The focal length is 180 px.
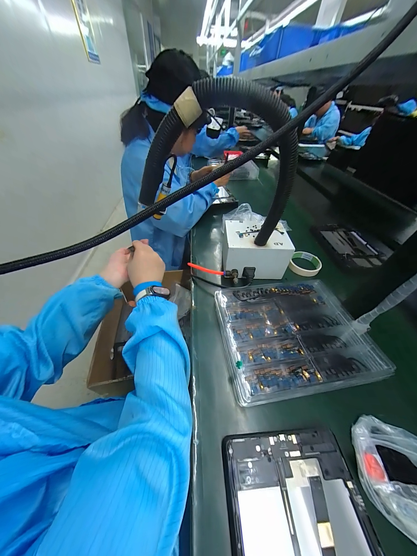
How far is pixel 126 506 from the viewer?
130 mm

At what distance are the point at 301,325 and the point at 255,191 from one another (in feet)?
2.968

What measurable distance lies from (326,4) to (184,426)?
101.89 inches

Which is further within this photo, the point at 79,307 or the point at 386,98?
the point at 386,98

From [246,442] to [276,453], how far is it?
0.129ft

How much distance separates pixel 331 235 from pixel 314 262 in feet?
0.542

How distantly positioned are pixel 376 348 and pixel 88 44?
305.2cm

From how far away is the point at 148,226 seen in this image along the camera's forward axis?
0.744m

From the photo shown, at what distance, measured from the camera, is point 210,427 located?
26.9 centimetres

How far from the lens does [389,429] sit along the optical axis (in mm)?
231

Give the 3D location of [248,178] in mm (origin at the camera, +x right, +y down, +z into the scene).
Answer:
(236, -581, 1032)

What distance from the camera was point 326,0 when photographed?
1262 mm

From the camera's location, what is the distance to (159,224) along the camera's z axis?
69.2 centimetres

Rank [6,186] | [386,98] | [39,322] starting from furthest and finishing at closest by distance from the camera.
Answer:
[386,98] > [6,186] > [39,322]

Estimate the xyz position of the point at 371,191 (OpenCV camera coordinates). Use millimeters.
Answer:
(875, -465, 953)

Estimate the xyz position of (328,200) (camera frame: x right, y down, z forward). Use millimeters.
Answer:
(714, -459, 1054)

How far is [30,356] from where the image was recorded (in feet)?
0.933

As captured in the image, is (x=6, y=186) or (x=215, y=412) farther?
(x=6, y=186)

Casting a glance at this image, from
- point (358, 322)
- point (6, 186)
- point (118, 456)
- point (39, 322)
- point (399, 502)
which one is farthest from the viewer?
point (6, 186)

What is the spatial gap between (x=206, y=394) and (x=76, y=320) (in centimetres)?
26.7

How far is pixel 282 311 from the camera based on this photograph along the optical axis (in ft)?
1.260

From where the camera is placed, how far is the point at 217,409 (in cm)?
28.2

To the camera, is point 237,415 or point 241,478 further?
point 237,415
